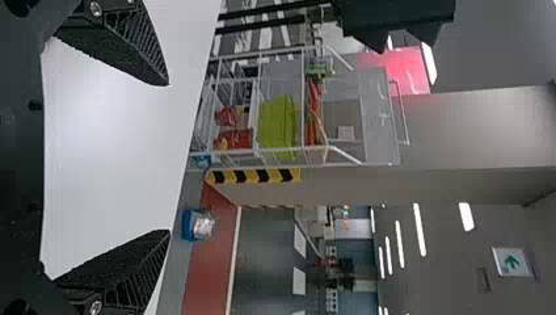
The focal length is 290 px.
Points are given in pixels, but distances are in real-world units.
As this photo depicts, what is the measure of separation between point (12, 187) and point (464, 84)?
4.415m

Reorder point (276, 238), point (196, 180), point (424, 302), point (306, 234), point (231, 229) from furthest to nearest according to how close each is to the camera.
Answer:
point (306, 234)
point (424, 302)
point (276, 238)
point (231, 229)
point (196, 180)

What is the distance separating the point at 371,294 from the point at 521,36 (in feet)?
31.281

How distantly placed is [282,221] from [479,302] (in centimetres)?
316.1

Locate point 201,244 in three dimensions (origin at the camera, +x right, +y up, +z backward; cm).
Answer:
(-67.9, -74.2, -238.1)

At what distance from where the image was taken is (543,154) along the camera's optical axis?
76.40 inches

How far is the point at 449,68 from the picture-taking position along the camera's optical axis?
13.174 ft

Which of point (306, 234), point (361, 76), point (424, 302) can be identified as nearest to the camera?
point (361, 76)

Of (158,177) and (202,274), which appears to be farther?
(202,274)

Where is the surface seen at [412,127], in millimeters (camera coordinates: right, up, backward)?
(1015, 220, -2213)

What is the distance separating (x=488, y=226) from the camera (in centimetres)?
320.5

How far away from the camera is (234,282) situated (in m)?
3.011

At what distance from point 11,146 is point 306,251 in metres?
8.422

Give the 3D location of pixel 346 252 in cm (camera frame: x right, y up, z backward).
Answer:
(249.8, -372.8, -1099.1)

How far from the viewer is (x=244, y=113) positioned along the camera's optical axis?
2.707 m

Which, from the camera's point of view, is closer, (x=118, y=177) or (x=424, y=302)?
(x=118, y=177)

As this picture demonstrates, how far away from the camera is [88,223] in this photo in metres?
0.352

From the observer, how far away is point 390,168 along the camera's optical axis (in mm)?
2114

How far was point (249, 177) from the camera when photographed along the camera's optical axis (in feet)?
7.735

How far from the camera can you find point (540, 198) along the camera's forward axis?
92.48 inches

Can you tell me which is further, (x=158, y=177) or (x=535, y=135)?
(x=535, y=135)

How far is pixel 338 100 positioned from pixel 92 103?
2.305m

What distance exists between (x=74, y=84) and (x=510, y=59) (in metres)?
3.985
